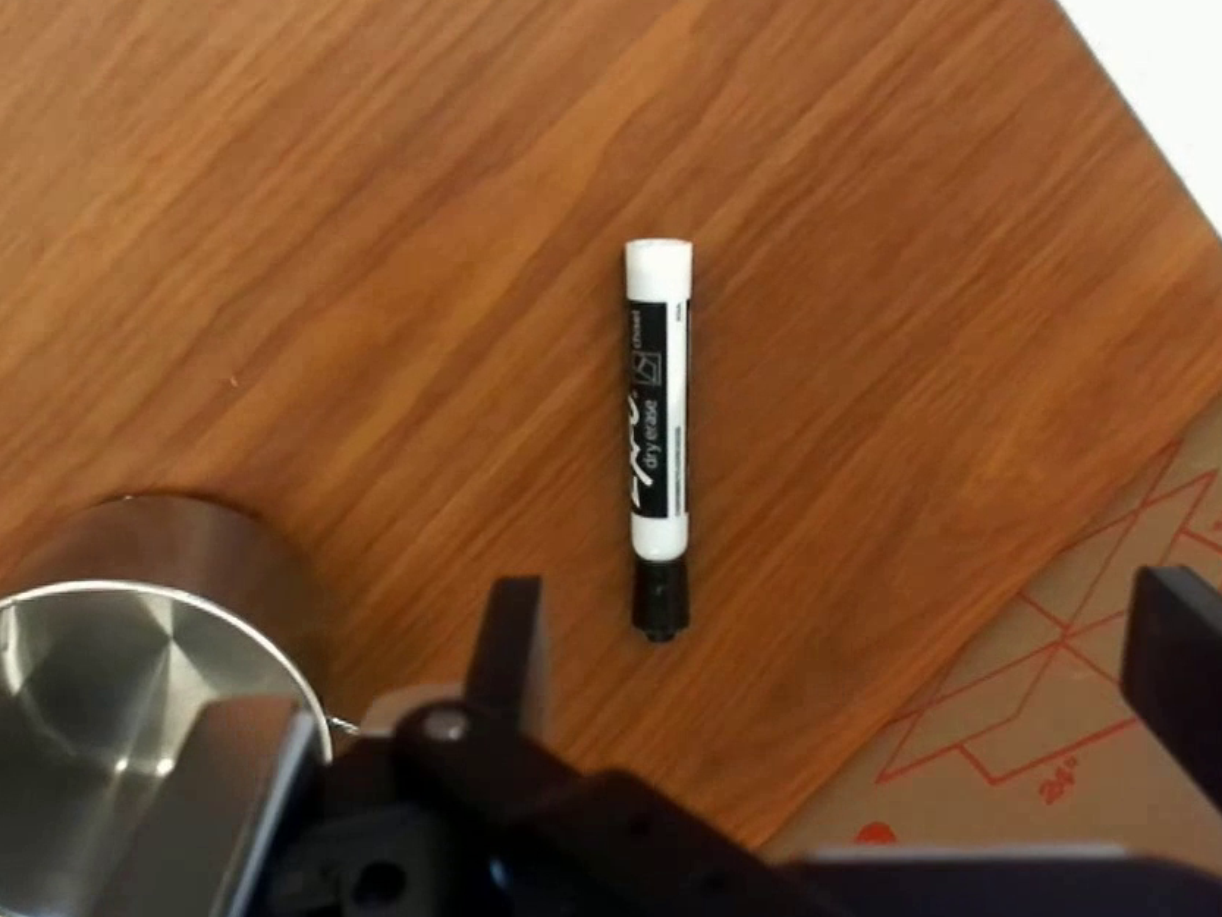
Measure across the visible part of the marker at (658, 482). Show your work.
Physical size ≈ 12.5 cm
Opposite edges: (658, 239), (658, 641)
Size in the image = 641 - 239 = 402 px
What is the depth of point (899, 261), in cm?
32.8
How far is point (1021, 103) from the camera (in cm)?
32.1
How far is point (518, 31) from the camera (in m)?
0.284
